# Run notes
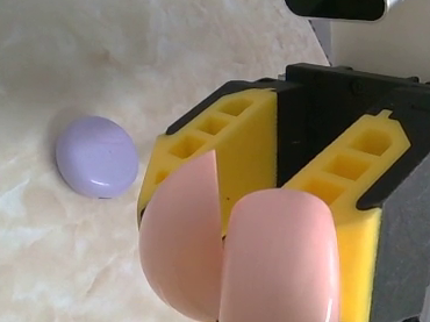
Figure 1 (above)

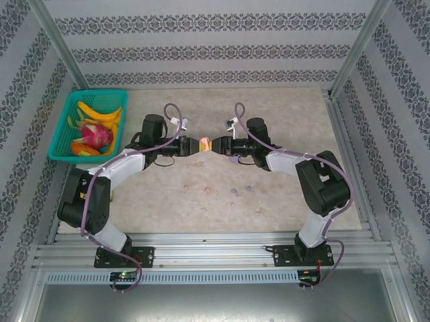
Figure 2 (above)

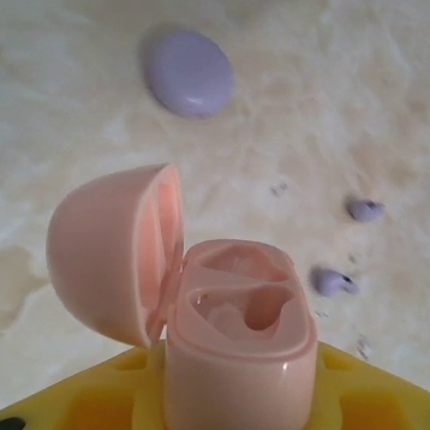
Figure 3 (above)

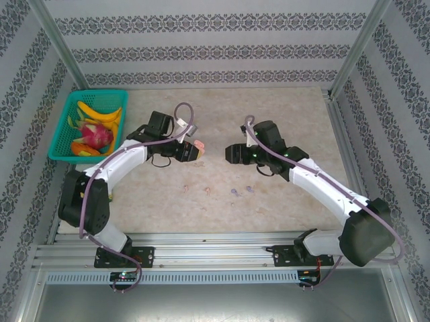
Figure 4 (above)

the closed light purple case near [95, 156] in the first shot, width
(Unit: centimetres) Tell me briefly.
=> Maybe 4.7 cm.
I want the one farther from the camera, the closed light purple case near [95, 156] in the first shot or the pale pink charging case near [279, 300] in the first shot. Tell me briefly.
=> The closed light purple case.
